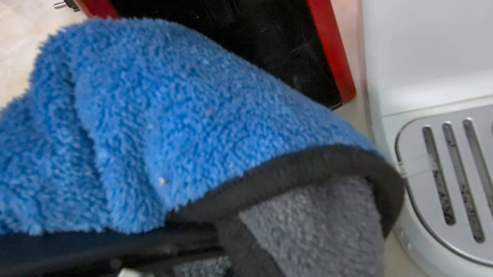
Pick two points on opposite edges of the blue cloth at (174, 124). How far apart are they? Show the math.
Actual size ≈ 5.0 cm
Edge pixels: (173, 24), (175, 208)
Apparent size = √((175 − 173)² + (208 − 24)²) = 184 px
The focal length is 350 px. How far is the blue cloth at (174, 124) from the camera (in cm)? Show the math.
Depth = focal length × actual size / apparent size = 350 × 5.0 / 184 = 9.5 cm
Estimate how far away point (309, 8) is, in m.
0.158
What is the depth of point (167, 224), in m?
0.092
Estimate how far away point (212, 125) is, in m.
0.084
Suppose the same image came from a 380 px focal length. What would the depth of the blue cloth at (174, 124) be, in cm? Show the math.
Depth = focal length × actual size / apparent size = 380 × 5.0 / 184 = 10.3 cm
